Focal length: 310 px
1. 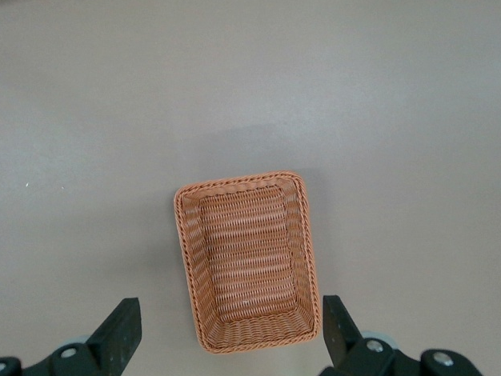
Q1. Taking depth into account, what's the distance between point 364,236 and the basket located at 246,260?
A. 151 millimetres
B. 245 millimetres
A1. B.

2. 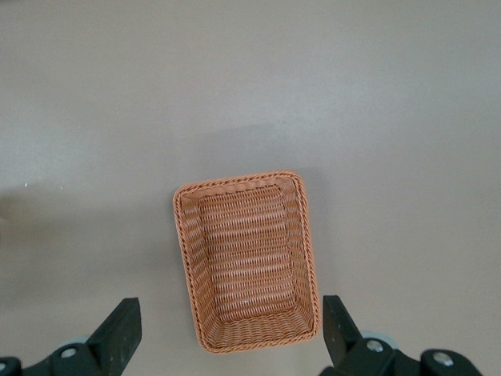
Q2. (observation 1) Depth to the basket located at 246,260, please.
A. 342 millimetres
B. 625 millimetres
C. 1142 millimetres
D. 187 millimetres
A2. B.

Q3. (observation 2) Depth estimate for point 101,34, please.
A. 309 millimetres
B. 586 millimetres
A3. B.

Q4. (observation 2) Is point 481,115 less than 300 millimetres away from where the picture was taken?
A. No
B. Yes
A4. A.

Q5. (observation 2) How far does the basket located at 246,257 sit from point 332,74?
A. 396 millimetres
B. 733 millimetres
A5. A.

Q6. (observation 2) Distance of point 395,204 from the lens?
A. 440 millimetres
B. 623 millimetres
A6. B.

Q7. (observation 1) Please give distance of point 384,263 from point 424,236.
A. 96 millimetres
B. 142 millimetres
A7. A.

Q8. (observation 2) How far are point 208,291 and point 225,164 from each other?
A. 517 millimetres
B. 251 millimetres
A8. B.

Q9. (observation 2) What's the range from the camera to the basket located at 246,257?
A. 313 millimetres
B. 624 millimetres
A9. B.

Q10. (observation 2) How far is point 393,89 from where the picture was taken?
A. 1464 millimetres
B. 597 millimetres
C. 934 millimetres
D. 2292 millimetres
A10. B.

